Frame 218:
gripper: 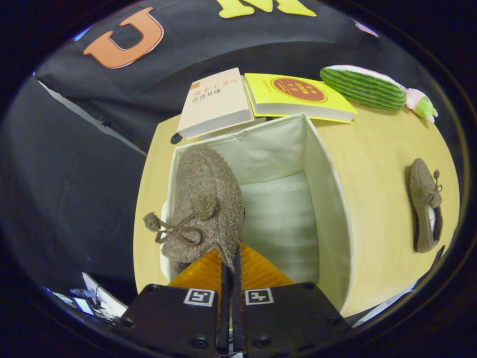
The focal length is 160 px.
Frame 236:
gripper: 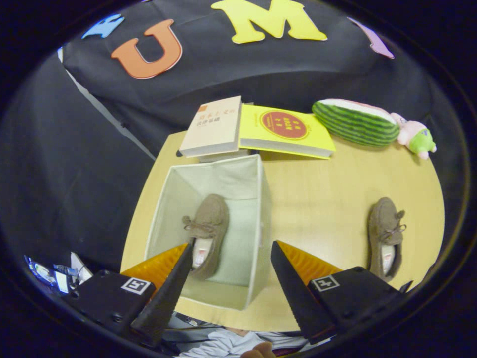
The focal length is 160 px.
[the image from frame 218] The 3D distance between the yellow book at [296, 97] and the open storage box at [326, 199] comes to 263 millimeters.
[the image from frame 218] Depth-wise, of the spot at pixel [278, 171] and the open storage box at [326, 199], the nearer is the open storage box at [326, 199].
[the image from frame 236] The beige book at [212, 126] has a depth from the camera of 456 millimeters.
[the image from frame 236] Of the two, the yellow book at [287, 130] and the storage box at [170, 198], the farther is the yellow book.
